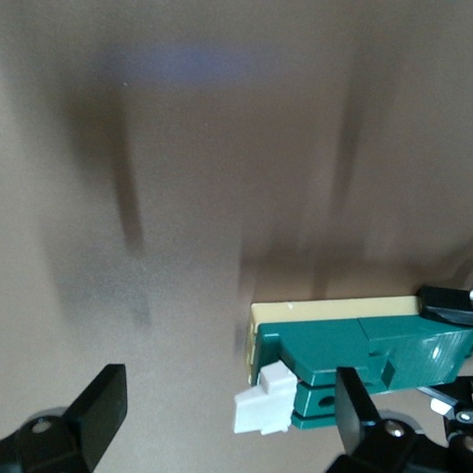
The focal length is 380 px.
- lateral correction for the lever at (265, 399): Right.
